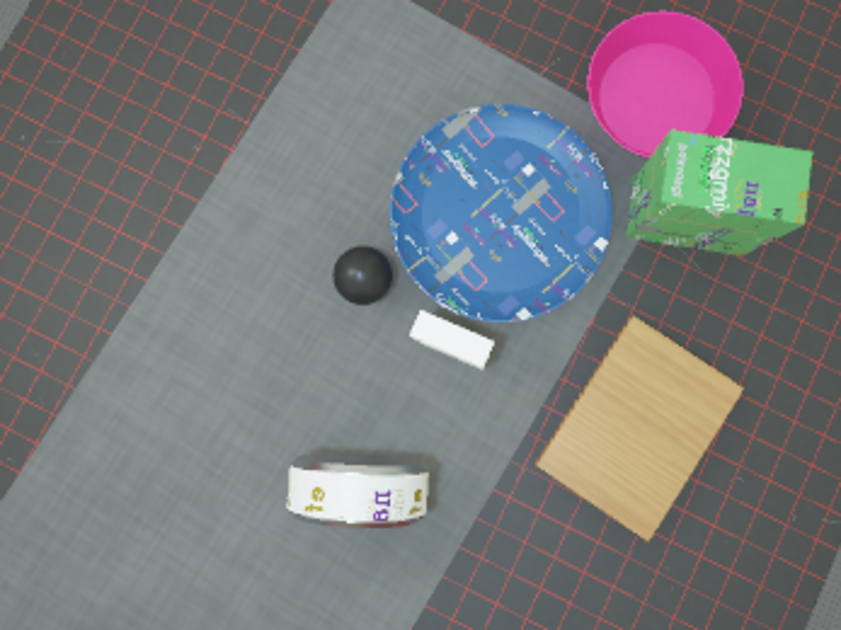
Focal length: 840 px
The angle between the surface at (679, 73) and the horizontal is 0 deg.
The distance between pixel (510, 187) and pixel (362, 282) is 125 mm.
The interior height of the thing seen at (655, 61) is 27 mm.
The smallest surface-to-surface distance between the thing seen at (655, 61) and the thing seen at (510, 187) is 17 mm.
